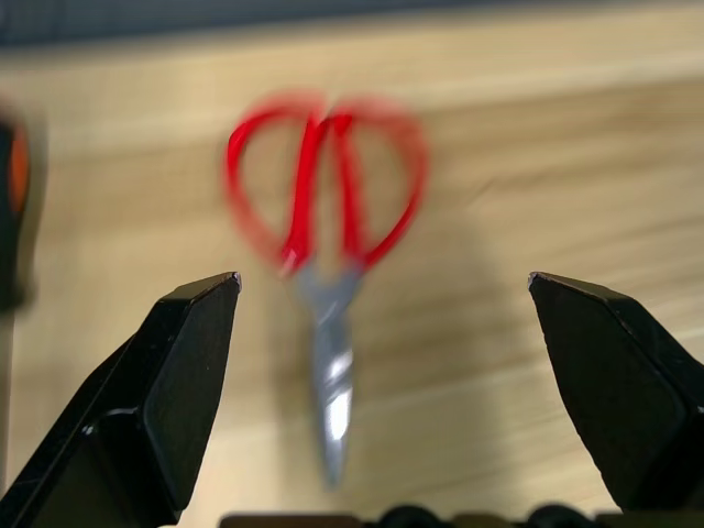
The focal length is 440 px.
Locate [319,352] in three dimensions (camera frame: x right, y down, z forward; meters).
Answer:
(-0.012, 0.033, 0.161)

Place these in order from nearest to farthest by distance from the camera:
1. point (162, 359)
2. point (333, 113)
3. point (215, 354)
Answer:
point (162, 359) < point (215, 354) < point (333, 113)

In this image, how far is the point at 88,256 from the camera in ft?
0.556

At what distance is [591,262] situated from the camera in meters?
0.178

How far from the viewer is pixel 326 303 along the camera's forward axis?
0.551ft

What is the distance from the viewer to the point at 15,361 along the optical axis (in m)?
0.155

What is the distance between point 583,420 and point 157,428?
76 millimetres

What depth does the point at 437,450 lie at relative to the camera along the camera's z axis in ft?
0.497

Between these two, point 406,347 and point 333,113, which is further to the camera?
point 333,113

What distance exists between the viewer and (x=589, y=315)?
83 millimetres

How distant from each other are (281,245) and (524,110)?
132mm

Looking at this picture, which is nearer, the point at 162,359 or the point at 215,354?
the point at 162,359

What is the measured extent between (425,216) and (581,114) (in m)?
0.098

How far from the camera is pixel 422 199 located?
0.184 m

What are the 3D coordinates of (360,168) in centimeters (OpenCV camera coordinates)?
(0.4, -4.2, 18.7)

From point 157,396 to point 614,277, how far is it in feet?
0.582

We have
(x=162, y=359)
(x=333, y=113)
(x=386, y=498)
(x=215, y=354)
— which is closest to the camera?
(x=162, y=359)

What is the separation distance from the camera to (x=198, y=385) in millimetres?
79

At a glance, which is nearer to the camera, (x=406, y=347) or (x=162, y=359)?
(x=162, y=359)

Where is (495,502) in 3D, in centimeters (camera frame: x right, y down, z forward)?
(4.9, 8.1, 14.6)

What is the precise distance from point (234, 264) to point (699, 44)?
0.264m

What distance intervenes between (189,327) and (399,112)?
0.512 ft

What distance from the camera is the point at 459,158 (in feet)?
0.632
